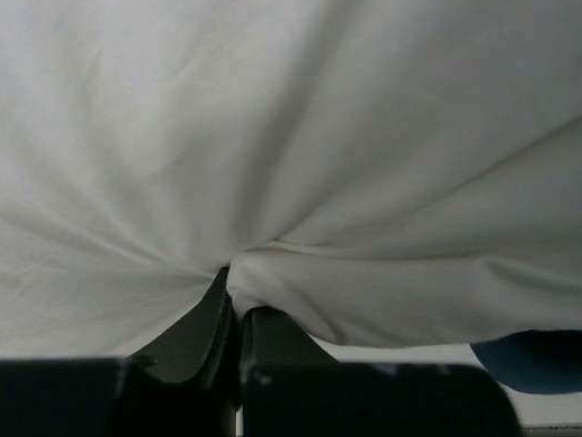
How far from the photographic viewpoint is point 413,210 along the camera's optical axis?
130 mm

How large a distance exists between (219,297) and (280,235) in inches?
1.45

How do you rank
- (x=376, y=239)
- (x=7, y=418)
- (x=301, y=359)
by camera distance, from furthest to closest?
1. (x=376, y=239)
2. (x=301, y=359)
3. (x=7, y=418)

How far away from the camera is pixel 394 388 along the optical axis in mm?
33

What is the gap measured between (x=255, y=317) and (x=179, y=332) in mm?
17

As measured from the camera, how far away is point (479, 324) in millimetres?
128

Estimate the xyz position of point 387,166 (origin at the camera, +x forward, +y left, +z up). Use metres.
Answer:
(0.130, -0.027, 0.015)

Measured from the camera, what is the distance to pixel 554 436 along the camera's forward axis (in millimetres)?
268

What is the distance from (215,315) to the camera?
0.325 feet

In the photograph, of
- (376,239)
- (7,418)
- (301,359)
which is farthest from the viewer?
(376,239)

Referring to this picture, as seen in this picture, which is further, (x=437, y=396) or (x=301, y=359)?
(x=301, y=359)

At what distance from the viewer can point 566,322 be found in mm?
128

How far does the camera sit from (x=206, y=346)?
81mm

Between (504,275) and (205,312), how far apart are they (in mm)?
85

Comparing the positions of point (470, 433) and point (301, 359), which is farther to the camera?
point (301, 359)

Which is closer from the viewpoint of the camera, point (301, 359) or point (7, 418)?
point (7, 418)

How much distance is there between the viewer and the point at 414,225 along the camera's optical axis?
0.131 metres

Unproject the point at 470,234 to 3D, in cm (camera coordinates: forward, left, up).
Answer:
(12.8, -5.0, -0.5)

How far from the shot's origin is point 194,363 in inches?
2.82

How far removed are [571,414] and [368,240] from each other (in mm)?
218

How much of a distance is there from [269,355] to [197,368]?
1.3 cm

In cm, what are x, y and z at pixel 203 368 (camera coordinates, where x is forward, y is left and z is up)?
(7.0, 1.4, -2.4)
